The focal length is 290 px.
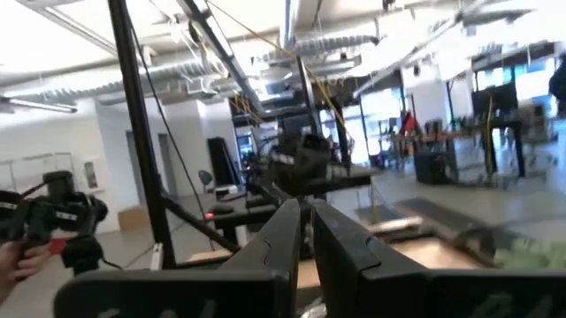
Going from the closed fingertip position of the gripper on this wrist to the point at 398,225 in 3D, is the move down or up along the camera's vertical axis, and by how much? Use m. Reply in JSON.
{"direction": "down", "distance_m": 0.180}

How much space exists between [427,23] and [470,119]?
66.14 inches

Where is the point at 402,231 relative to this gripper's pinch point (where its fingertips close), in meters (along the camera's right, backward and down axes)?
(0.336, -0.700, 0.183)

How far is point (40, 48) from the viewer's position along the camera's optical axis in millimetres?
3730

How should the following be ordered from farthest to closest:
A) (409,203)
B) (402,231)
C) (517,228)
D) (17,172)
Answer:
(17,172) → (409,203) → (517,228) → (402,231)

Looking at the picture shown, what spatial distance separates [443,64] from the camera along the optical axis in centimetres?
508.5

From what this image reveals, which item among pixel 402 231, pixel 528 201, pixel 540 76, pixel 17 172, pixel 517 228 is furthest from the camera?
pixel 17 172

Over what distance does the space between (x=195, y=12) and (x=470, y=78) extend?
15.530 ft

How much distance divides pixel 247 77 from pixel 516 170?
4321 mm

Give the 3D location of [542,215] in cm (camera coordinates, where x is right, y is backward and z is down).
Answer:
(254.6, -275.4, 52.8)

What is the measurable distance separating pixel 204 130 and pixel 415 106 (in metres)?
3.994

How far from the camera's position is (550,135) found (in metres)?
4.092

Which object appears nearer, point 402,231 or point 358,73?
point 402,231

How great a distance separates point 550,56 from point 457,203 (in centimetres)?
295.5

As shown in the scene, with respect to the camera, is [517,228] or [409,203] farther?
[409,203]

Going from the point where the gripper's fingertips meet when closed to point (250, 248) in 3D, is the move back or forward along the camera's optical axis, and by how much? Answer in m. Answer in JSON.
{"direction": "back", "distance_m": 0.041}

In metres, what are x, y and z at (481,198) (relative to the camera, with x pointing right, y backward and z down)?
(2.509, -3.542, 0.469)

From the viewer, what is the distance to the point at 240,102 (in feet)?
18.428

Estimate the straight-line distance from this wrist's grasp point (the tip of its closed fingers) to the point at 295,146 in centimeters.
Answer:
60.3

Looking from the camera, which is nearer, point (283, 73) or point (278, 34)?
point (278, 34)

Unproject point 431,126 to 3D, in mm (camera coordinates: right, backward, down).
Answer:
(2713, -5135, -614)

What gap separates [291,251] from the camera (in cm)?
6.6

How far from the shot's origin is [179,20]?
379.1cm

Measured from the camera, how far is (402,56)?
516.9 cm

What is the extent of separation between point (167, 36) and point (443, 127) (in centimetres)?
474.0

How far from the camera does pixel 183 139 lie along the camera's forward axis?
18.135 ft

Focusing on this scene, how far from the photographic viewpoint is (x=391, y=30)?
179.33 inches
